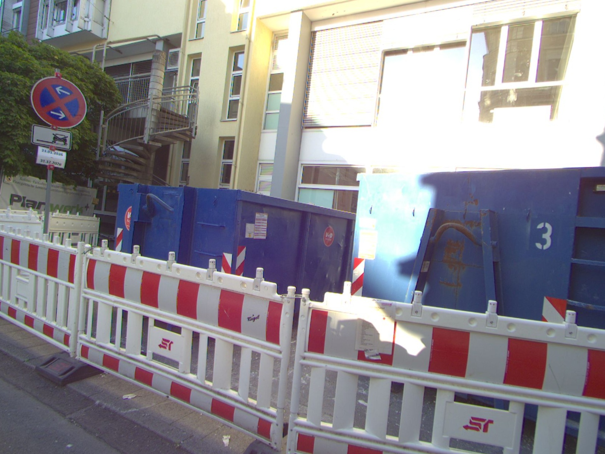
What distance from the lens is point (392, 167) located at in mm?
10478

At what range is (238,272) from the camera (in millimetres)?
4121

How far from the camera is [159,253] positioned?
4.77 m

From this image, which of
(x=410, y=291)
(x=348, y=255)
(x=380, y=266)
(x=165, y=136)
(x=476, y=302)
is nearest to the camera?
(x=476, y=302)

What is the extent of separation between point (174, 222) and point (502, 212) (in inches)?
132

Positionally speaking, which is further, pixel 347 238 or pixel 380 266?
pixel 347 238

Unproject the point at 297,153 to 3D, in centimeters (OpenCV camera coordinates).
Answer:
(-17, -221, 1178)

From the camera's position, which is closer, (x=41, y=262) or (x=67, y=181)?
(x=41, y=262)

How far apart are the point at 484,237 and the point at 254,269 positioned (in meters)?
2.44

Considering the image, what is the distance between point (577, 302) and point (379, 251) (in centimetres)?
170

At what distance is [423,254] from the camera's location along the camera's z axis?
133 inches

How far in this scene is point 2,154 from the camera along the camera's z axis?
8.11 m

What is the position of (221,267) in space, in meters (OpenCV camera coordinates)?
(-0.87, 0.42, 3.99)

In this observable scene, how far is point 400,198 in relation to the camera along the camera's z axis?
3.79 metres

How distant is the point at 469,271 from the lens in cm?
327

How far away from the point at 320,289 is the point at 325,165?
6577mm

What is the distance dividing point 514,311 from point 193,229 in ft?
11.0

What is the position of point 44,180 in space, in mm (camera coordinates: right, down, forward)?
(-6668, -1158, 9725)

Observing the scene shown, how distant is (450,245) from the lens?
3.42 meters

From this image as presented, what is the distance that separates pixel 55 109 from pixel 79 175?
766 centimetres

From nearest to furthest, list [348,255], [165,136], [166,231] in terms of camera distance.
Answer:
[166,231] < [348,255] < [165,136]

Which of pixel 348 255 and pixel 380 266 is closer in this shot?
pixel 380 266

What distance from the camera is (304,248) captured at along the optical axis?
5.02 metres
